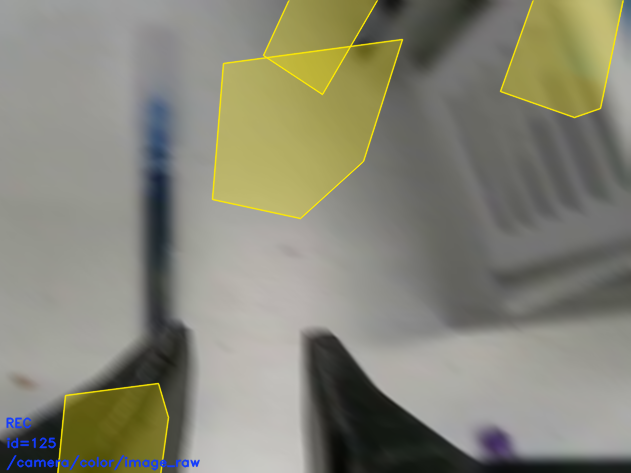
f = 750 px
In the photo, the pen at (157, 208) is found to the left of the gripper.
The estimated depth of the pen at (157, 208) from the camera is 28.2 cm.
